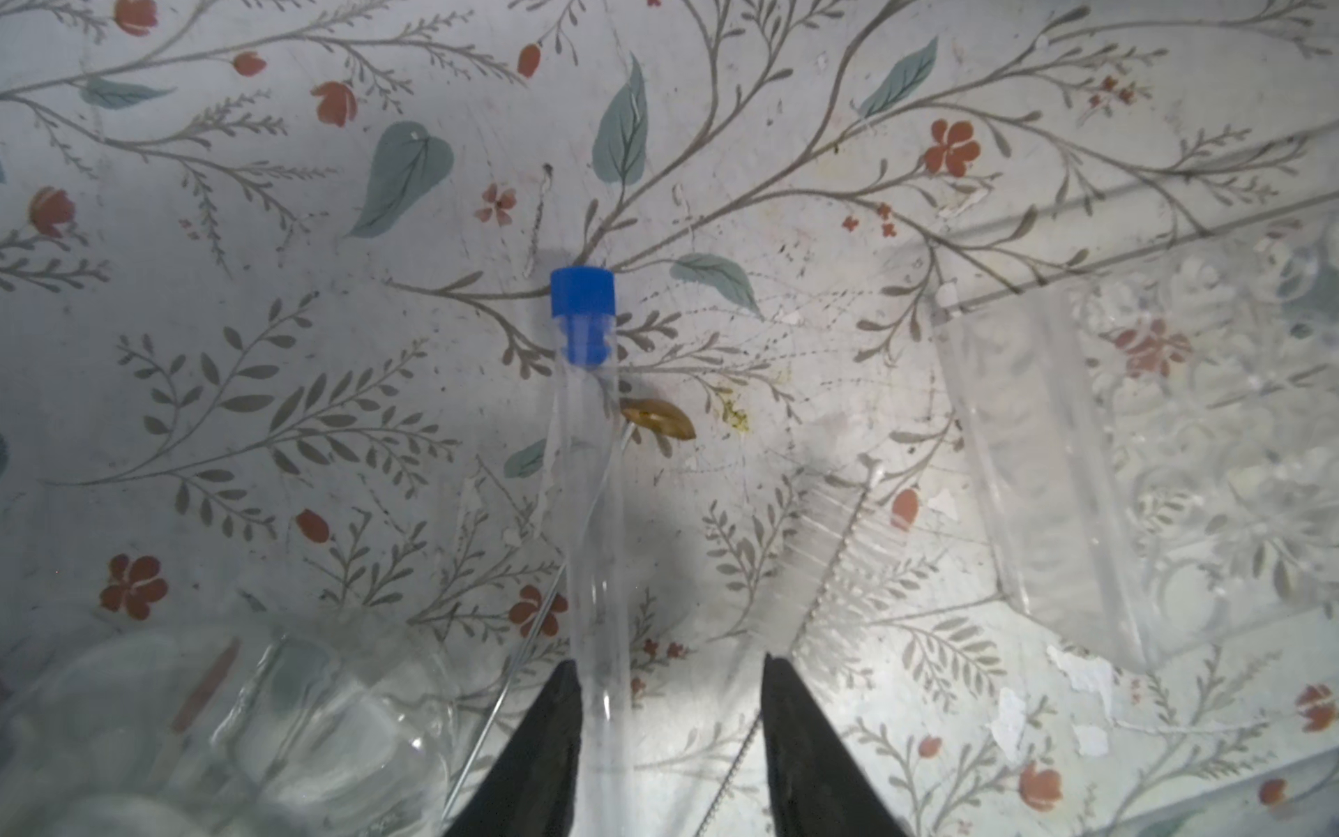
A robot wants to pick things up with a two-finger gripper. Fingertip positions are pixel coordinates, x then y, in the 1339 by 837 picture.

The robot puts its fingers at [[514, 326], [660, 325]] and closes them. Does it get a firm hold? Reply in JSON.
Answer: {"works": true}

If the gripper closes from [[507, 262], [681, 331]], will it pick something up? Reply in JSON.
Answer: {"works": true}

